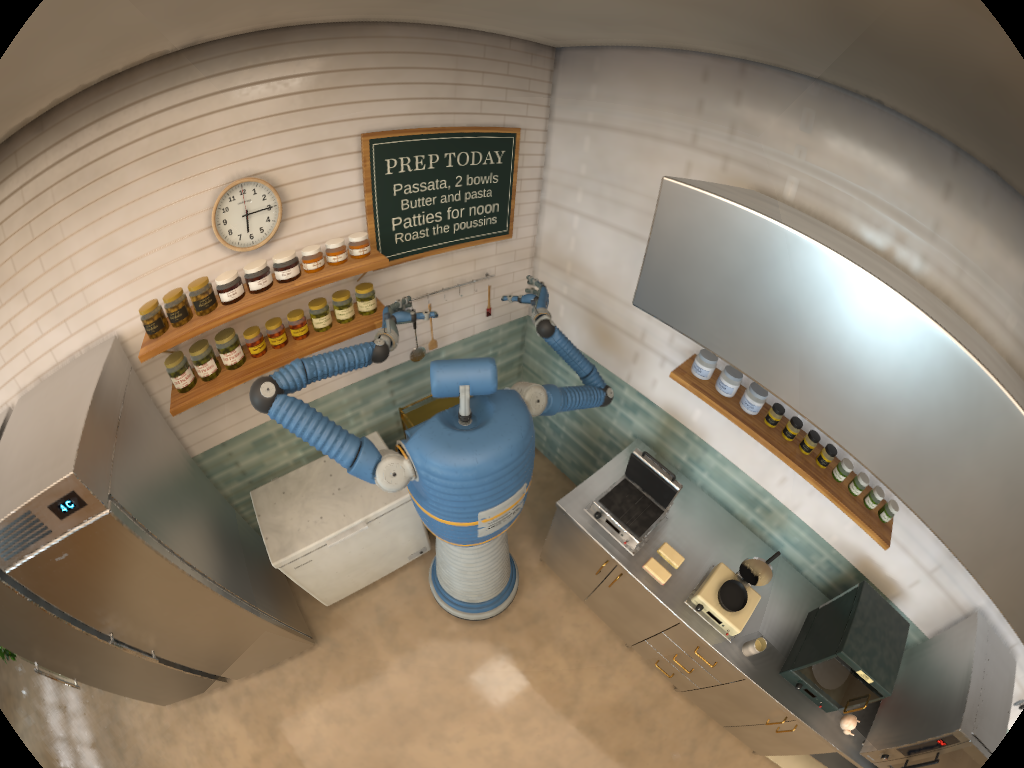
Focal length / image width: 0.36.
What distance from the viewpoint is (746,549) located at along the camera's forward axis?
157.0 centimetres

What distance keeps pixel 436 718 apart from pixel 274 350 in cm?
222.7

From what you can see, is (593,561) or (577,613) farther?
(577,613)

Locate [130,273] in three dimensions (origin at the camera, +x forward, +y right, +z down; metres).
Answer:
(0.814, -1.487, -0.431)

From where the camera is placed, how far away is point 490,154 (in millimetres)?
1608

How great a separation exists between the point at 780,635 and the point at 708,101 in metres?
2.49

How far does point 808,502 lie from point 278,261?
259.0 centimetres

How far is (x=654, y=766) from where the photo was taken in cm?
123.4

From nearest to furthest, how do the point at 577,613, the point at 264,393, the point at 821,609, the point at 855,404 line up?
the point at 855,404, the point at 264,393, the point at 821,609, the point at 577,613

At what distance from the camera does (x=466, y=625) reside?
201.1 centimetres

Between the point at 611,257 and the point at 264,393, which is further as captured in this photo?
the point at 611,257

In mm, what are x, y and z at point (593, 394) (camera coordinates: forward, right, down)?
(1544, 350, 45)

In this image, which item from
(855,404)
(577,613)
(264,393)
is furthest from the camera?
(577,613)

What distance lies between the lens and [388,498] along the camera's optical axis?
178.6cm

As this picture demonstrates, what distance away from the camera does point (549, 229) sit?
2.08 metres

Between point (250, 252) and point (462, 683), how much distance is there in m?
2.56

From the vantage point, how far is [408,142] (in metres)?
1.32

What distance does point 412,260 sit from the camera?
67.41 inches

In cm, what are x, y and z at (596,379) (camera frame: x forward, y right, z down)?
(160.1, 37.7, -2.0)

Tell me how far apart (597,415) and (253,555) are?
239.9 cm

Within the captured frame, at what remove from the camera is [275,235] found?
3.965ft

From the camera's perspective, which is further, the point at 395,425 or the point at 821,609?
the point at 395,425

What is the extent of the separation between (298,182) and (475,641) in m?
2.66
